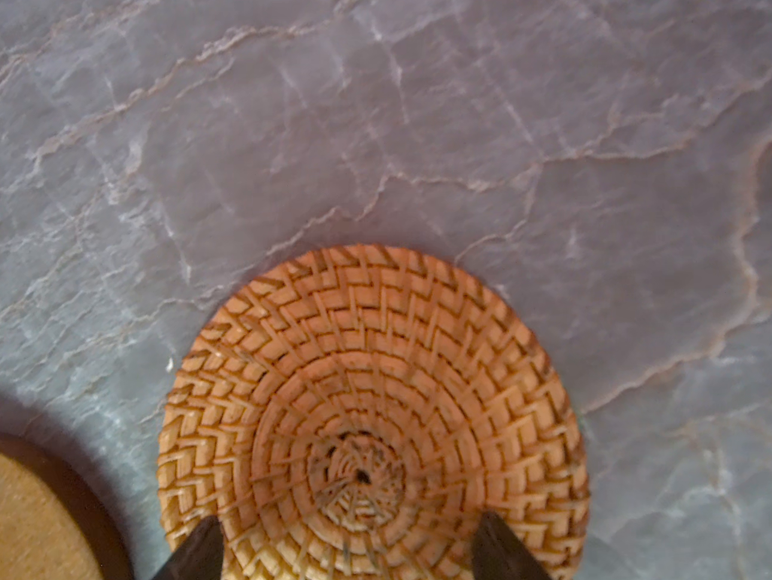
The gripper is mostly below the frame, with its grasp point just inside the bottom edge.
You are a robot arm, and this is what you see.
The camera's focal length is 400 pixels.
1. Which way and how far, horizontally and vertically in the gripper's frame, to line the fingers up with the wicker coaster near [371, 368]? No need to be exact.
Right: 1 cm; up: 3 cm.
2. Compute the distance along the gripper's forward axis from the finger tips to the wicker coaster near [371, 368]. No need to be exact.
2 cm.
